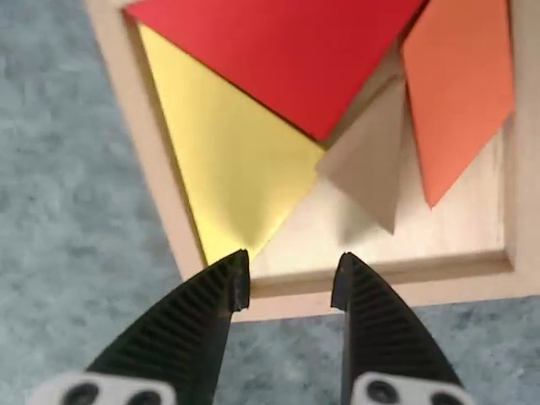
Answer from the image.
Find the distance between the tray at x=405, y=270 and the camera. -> 137 millimetres
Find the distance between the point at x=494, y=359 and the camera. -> 144 millimetres
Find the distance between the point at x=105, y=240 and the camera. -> 156 millimetres
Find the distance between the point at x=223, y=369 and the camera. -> 172 millimetres
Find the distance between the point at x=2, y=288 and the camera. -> 181 millimetres
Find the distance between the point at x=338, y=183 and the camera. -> 118 millimetres
